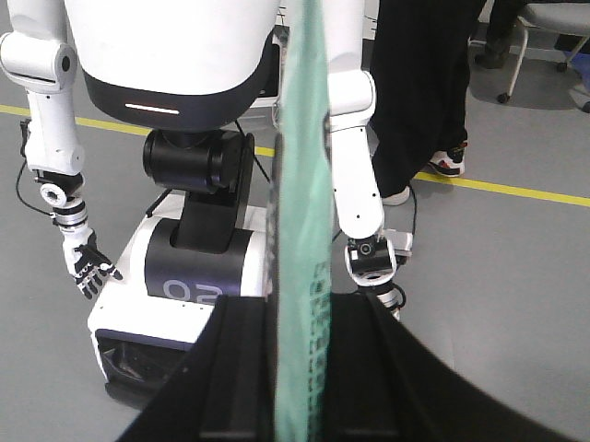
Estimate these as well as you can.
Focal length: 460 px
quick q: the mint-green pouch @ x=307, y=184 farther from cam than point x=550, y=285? nope
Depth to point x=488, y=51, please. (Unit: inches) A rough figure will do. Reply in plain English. The depth of point x=488, y=51 is 110in.
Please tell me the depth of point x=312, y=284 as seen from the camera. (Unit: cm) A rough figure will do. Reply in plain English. From where the picture was taken, point x=312, y=284 is about 8cm away.
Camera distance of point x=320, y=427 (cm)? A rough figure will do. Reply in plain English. The depth of point x=320, y=427 is 8cm.
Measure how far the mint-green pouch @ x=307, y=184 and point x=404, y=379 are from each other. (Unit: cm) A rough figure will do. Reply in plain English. The distance of the mint-green pouch @ x=307, y=184 from point x=404, y=379 is about 4cm.
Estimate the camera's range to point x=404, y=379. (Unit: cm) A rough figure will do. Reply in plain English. The estimated depth of point x=404, y=379 from the camera is 8cm.
